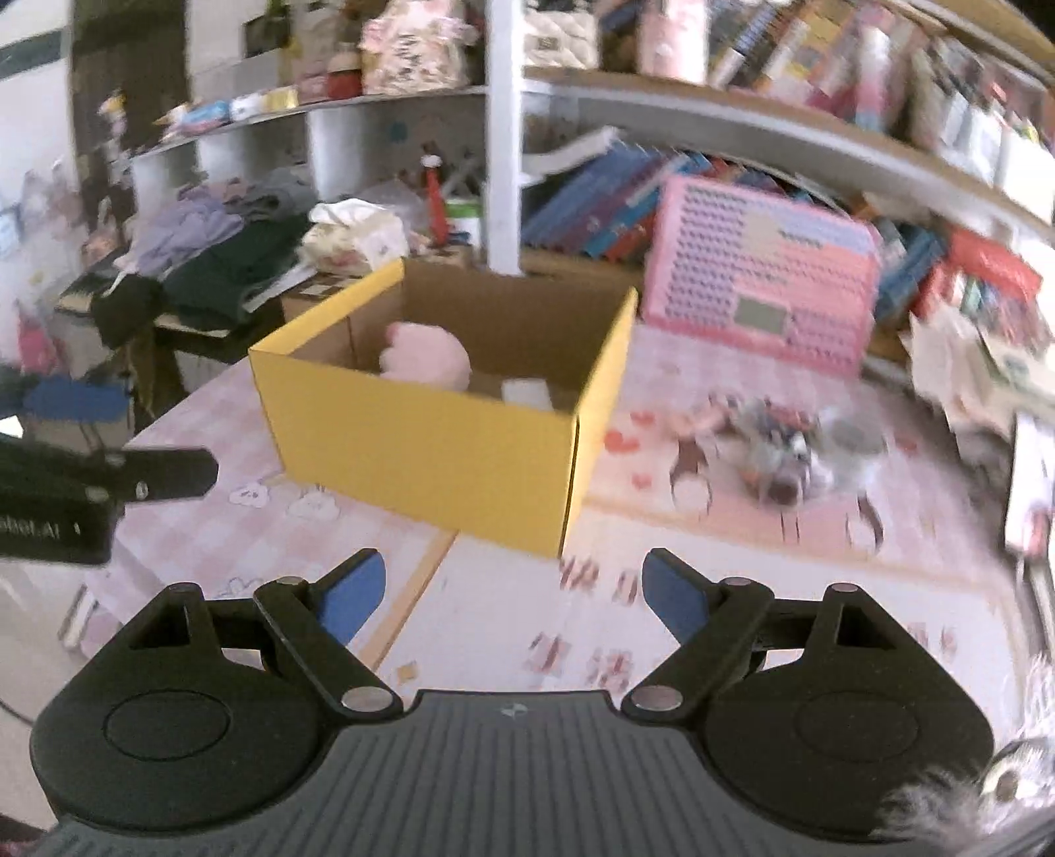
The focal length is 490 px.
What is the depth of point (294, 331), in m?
0.35
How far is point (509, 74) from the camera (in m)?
0.52
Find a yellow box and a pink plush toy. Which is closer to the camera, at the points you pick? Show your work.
Yellow box: pixel (481, 465), depth ≈ 29.4 cm
Pink plush toy: pixel (422, 352), depth ≈ 40.3 cm
Depths: 29.4 < 40.3
Answer: yellow box
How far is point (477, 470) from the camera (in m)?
0.30
